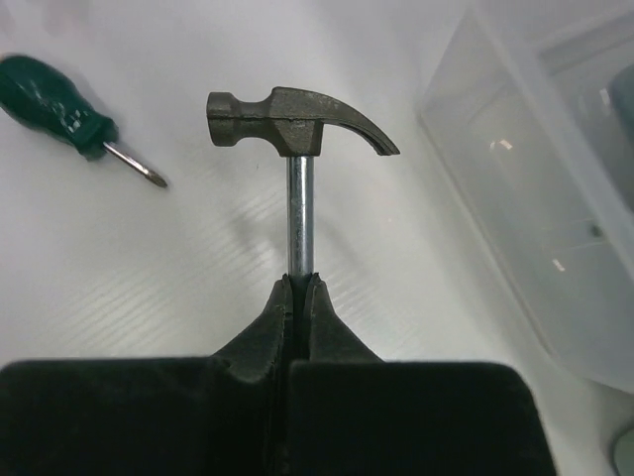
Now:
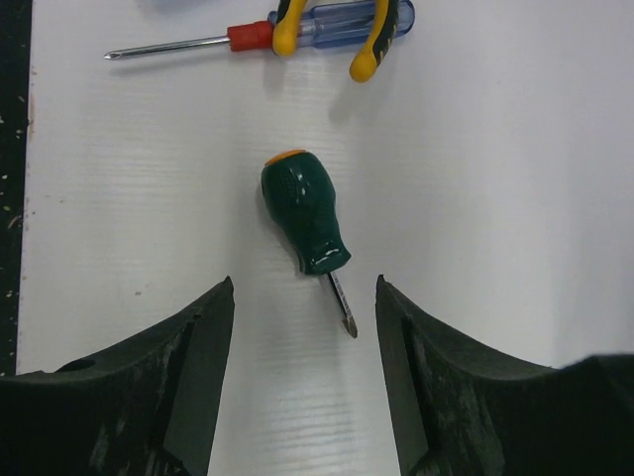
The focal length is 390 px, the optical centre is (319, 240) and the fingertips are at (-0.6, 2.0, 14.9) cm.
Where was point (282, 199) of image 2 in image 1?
[11, 99]
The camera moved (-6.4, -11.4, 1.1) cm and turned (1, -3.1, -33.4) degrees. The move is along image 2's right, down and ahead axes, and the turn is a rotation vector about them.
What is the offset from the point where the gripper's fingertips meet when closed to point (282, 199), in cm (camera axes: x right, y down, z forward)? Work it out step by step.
Same point in image 1: (11, 99)
Lens distortion: small
Without the rotation = (11, 99) rotated by (-1, 3.1, 33.4) degrees = (165, -23)
Disparity in y = -23 - 199 = -222 px
Pixels from centre = -23 - 240 = -263 px
Depth = (focal length * move down - pixels from centre * move ahead) / disparity = (390 * (-11.4) - (-263) * 1.1) / (-222) = (-4446 - (-289.3)) / (-222) = -4156.7 / (-222) = 18.7 cm
Right of the camera = (x - centre x) * depth / focal length = (282 - 319) * 18.7 / 390 = -1.8 cm
Down from the camera = (y - centre y) * depth / focal length = (199 - 240) * 18.7 / 390 = -2.0 cm
From the fingertips = (right, down, depth) - fingertips = (-1.8, -2.0, 18.7) - (-0.6, 2.0, 14.9) = (-1.2, -4.0, 3.8) cm
Between the fingers? no
